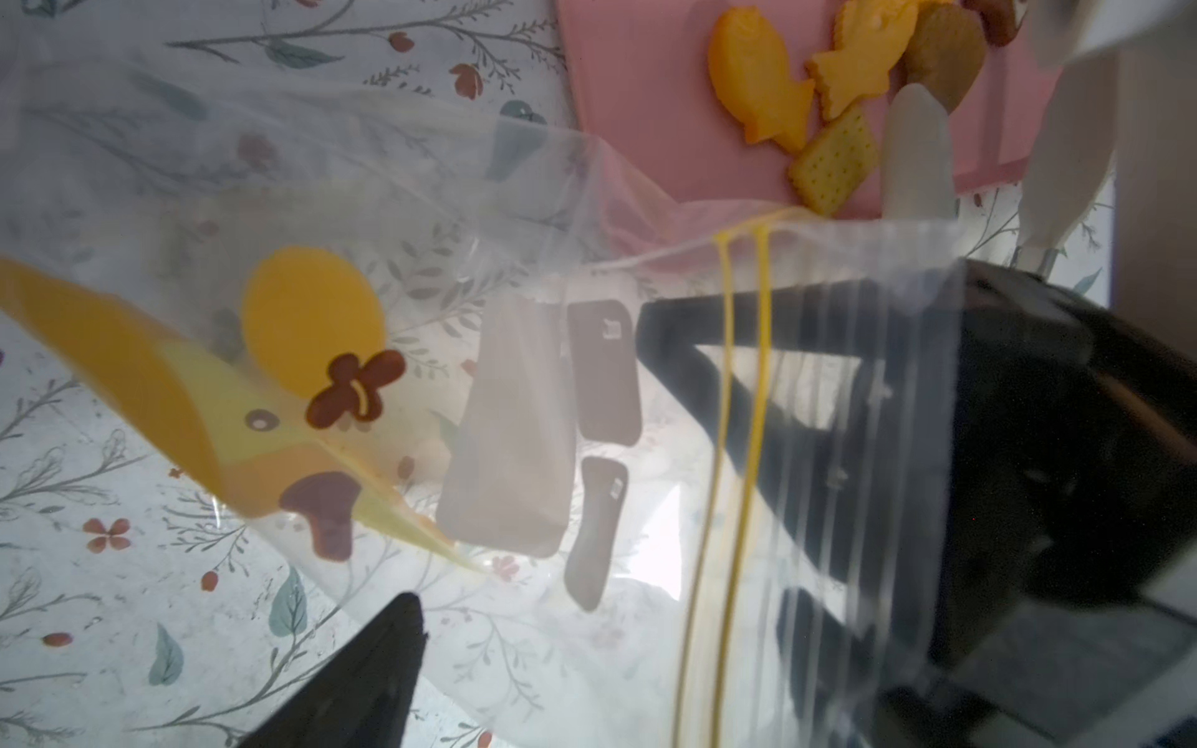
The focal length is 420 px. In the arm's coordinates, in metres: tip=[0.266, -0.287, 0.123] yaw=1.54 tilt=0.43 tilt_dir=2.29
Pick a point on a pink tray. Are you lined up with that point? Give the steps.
Pink tray: pixel (646, 102)
Going straight down, the gripper lands at: (526, 450)
Gap right in the picture ≈ 0.054 m
Gap up in the picture ≈ 0.140 m
Picture right, in the arm's axes = (cos(yaw), sin(yaw)) = (cos(1.54), sin(1.54)) = (0.031, 1.000)
Picture up, in the arm's axes = (-sin(yaw), cos(yaw)) = (-1.000, 0.031)
Move = gap right × picture right + gap up × picture up = 0.054 × (0.031, 1.000) + 0.140 × (-1.000, 0.031) = (-0.138, 0.058) m
Target = tip + move = (0.266, -0.287) + (-0.138, 0.058) = (0.128, -0.229) m
Length of the move = √((-0.138)² + 0.058²) = 0.150 m
Lined up (within 0.02 m)? 0.150 ≥ 0.02, so no
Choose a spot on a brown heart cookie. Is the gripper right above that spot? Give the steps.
Brown heart cookie: pixel (945, 50)
Going straight down, the gripper lands at: (526, 450)
Gap right in the picture ≈ 0.203 m
Gap up in the picture ≈ 0.172 m
Picture right, in the arm's axes = (cos(yaw), sin(yaw)) = (cos(1.54), sin(1.54)) = (0.031, 1.000)
Picture up, in the arm's axes = (-sin(yaw), cos(yaw)) = (-1.000, 0.031)
Move = gap right × picture right + gap up × picture up = 0.203 × (0.031, 1.000) + 0.172 × (-1.000, 0.031) = (-0.166, 0.208) m
Target = tip + move = (0.266, -0.287) + (-0.166, 0.208) = (0.100, -0.079) m
Length of the move = √((-0.166)² + 0.208²) = 0.266 m
Lined up (within 0.02 m)? 0.266 ≥ 0.02, so no
